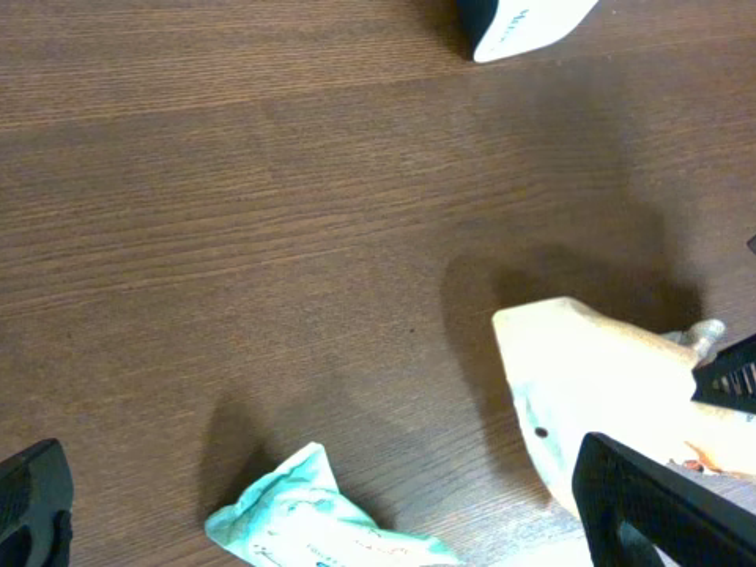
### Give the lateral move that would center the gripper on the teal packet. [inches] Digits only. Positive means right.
-0.6

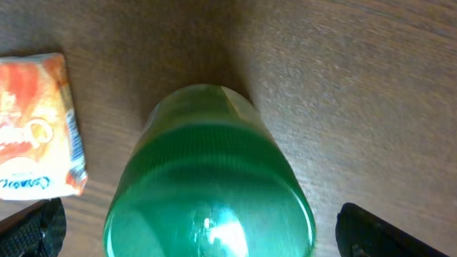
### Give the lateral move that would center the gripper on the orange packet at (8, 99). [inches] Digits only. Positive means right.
-3.4

